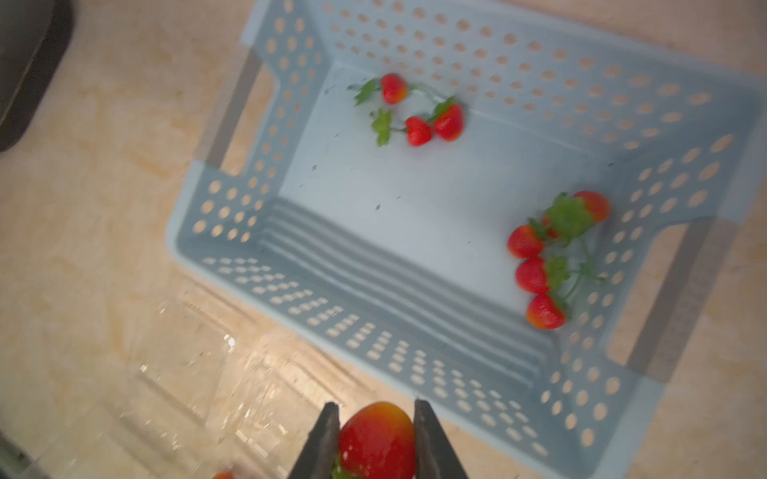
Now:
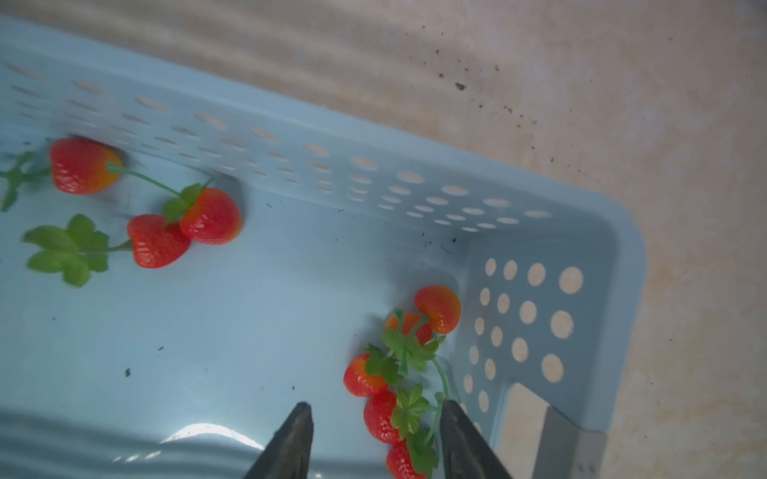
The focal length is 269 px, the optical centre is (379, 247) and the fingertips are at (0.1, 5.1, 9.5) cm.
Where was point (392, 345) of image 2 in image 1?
[552, 219]
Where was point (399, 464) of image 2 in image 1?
[540, 306]
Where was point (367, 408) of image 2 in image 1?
[519, 268]
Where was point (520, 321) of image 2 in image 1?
[671, 189]
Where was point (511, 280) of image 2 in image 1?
[665, 171]
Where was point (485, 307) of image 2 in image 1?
[635, 202]
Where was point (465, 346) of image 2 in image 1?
[611, 238]
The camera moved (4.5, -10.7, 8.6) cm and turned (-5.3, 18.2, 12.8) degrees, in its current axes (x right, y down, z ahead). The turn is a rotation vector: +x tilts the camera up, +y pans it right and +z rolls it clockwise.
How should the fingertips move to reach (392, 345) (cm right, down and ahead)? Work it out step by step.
Match in image 1: (552, 219)
Lens distortion: small
Corrected for the turn = (552, 219) rotated by (5.3, -18.2, -12.8) degrees = (440, 174)
Disparity in y = 174 − 345 = -171 px
Pixels from centre = 174 − 247 = -73 px
Depth = (focal length × move down − pixels from centre × move ahead) / disparity = (269 × (-10.7) − (-73) × 8.6) / (-171) = (-2878.3 − (-627.8)) / (-171) = -2250.5 / (-171) = 13.2 cm
Right of the camera ≈ 0.6 cm
Down from the camera ≈ 4.5 cm
Offset = (right, down, depth) − fingertips = (0.6, 4.5, 13.2) − (0.1, 5.1, 9.5) = (0.5, -0.6, 3.7) cm
Between the fingers? no
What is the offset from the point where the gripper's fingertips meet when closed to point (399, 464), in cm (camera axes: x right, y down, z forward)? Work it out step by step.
Match in image 1: (540, 306)
Lens distortion: small
Corrected for the turn = (540, 306) rotated by (5.3, -18.2, -12.8) degrees = (444, 251)
Disparity in y = 251 − 464 = -213 px
Pixels from centre = 251 − 247 = 4 px
Depth = (focal length × move down − pixels from centre × move ahead) / disparity = (269 × (-10.7) − 4 × 8.6) / (-213) = (-2878.3 − 34.4) / (-213) = -2912.7 / (-213) = 13.7 cm
Right of the camera ≈ 1.0 cm
Down from the camera ≈ 10.3 cm
Offset = (right, down, depth) − fingertips = (1.0, 10.3, 13.7) − (0.1, 5.1, 9.5) = (0.9, 5.2, 4.2) cm
Between the fingers? no
